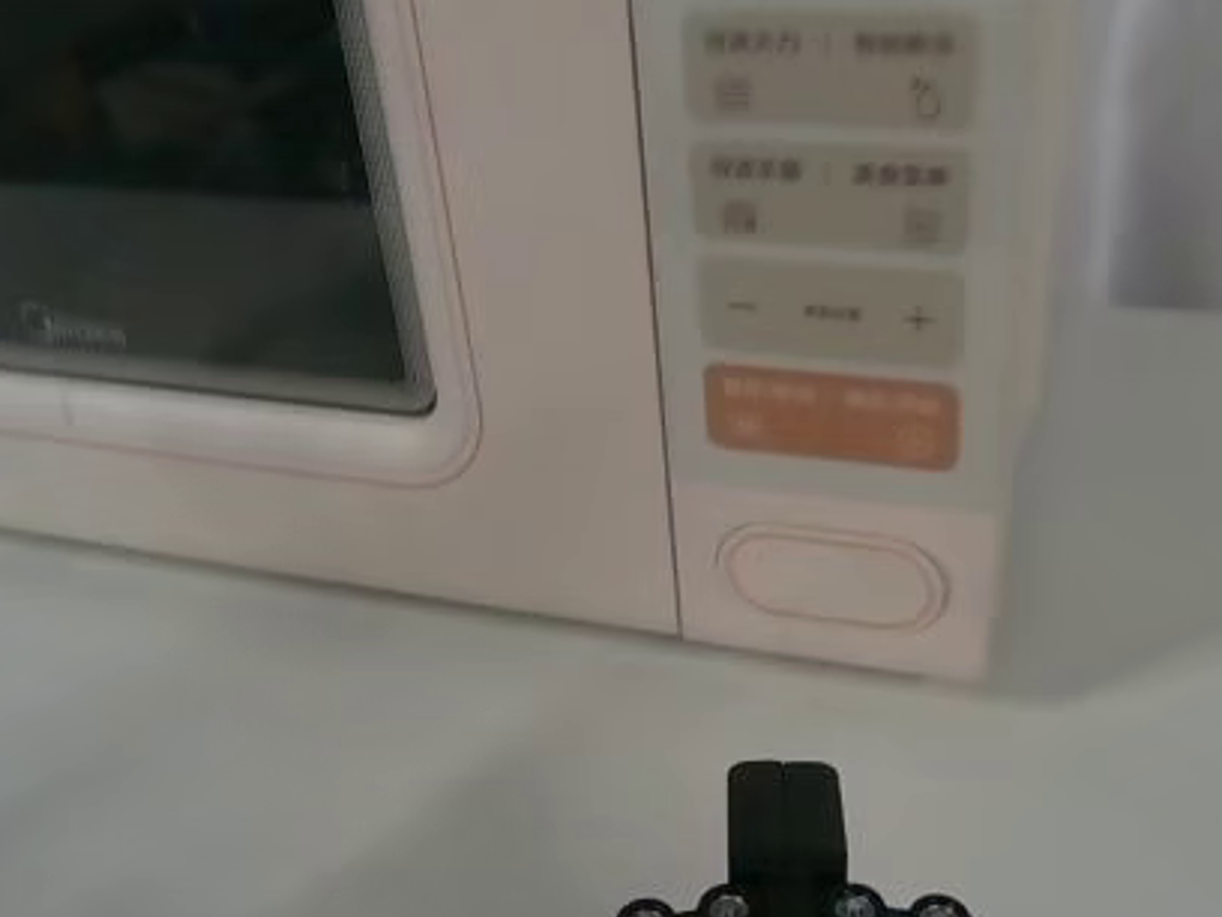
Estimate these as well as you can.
1. What's your best estimate of how long the button at column 825, row 570 is?
A: 6 centimeters B: 1 centimeter C: 12 centimeters D: 3 centimeters
A: 6 centimeters
2. Need depth of the button at column 825, row 570 from the camera.
A: 29 centimeters B: 17 centimeters
A: 29 centimeters
